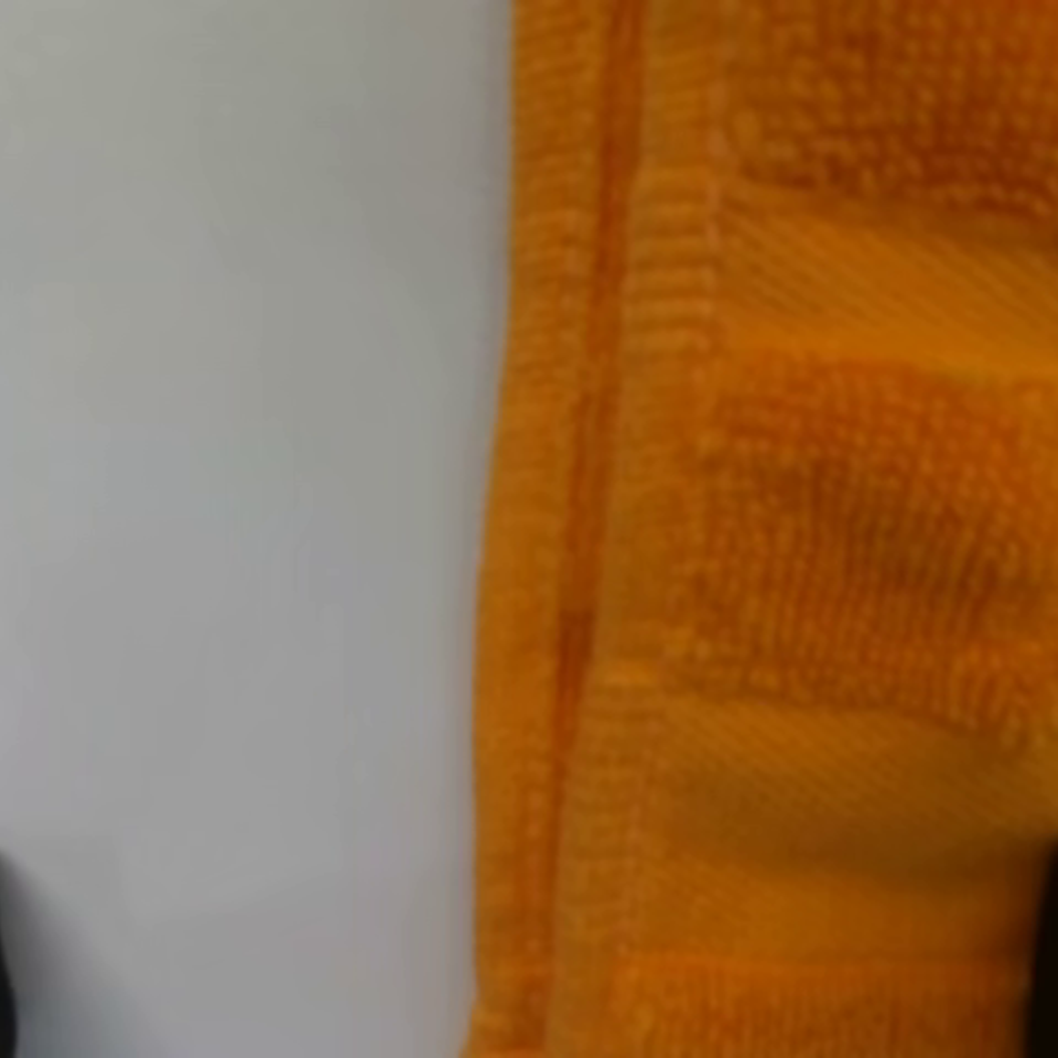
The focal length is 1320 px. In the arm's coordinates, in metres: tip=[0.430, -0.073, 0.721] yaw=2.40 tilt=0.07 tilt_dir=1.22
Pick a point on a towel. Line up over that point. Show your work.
Towel: pixel (832, 571)
Going straight down, the gripper lands at: (518, 878)
Gap right in the image: about 0.022 m
Gap up in the image: about 0.034 m
Image right, in the arm's axes = (cos(yaw), sin(yaw)) = (cos(2.40), sin(2.40)) = (-0.737, 0.675)
Image up, in the arm's axes = (-sin(yaw), cos(yaw)) = (-0.675, -0.737)
Move = gap right * image right + gap up * image up = 0.022 * (-0.737, 0.675) + 0.034 * (-0.675, -0.737) = (-0.039, -0.010) m
New position = tip + move = (0.430, -0.073) + (-0.039, -0.010) = (0.391, -0.083) m
Length of the move = sqrt((-0.039)^2 + (-0.010)^2) = 0.040 m
Lined up before moving (within 0.02 m)? 0.040 >= 0.02, so no
